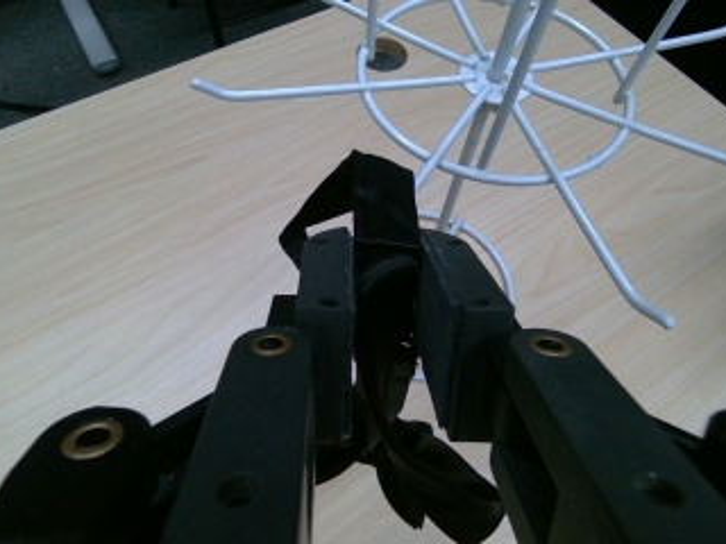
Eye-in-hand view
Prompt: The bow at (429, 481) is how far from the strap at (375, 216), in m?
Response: approx 0.061 meters

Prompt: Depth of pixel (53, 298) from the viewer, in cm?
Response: The depth is 34.4 centimeters.

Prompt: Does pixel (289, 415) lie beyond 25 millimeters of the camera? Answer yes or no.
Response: Yes

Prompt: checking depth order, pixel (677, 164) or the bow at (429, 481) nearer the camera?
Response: It's the bow at (429, 481).

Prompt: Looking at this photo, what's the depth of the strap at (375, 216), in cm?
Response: Roughly 11.8 centimeters.

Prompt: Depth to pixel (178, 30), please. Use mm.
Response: The camera is 1379 millimeters from pixel (178, 30).

